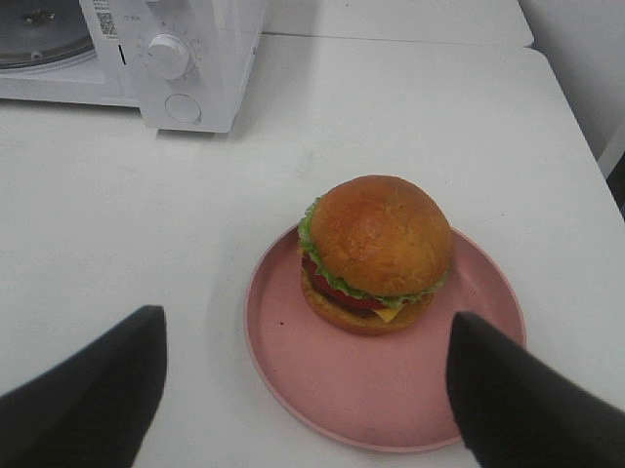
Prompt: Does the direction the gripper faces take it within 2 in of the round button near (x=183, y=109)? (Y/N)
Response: N

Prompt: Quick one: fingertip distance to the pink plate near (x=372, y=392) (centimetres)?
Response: 24.6

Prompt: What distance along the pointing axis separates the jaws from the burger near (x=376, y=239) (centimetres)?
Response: 20.1

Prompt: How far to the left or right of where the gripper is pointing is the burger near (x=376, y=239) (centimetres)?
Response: right: 4.7

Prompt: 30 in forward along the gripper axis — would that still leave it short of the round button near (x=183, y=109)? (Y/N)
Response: N

